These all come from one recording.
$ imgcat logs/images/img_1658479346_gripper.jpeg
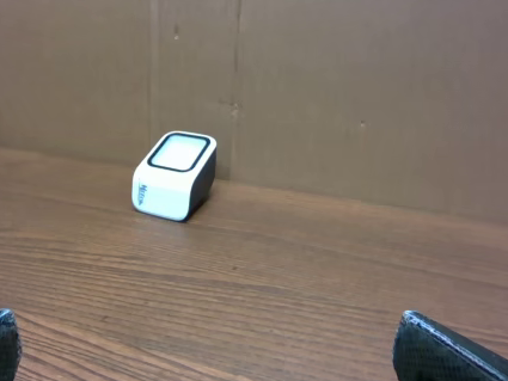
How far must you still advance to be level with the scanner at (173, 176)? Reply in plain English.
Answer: It's 0.409 meters.
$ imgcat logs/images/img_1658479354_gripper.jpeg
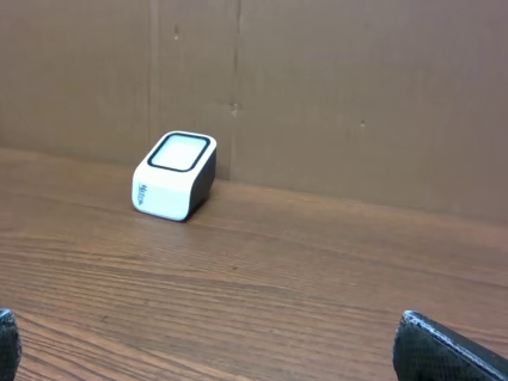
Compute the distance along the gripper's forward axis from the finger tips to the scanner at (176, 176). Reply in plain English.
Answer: 0.408 meters in the pointing direction.
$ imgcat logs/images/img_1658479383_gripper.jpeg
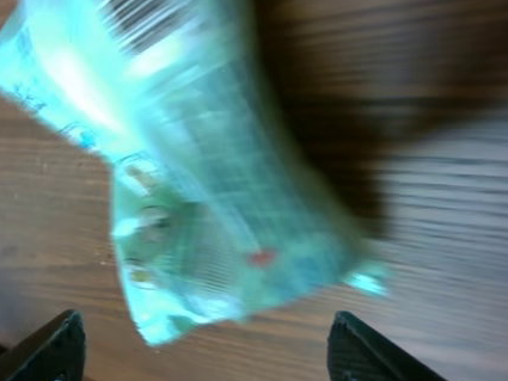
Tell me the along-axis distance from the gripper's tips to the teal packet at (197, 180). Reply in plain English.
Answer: About 0.019 meters, forward only.
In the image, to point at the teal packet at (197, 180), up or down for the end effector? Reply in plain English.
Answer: Up.
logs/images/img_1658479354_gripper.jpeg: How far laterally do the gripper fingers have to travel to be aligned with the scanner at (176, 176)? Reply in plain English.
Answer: Maybe 0.040 meters to the left.
